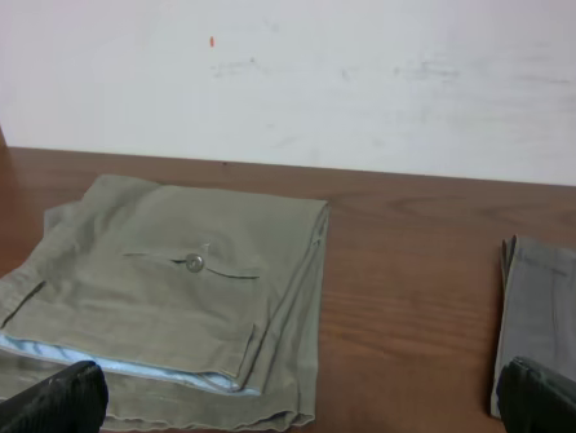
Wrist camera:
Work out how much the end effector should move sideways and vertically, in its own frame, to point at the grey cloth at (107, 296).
15.4 cm to the left and 11.6 cm down.
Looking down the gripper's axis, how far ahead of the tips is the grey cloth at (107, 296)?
About 20.1 cm.
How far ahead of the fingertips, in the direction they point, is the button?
About 25.2 cm.
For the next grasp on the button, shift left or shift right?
Left.
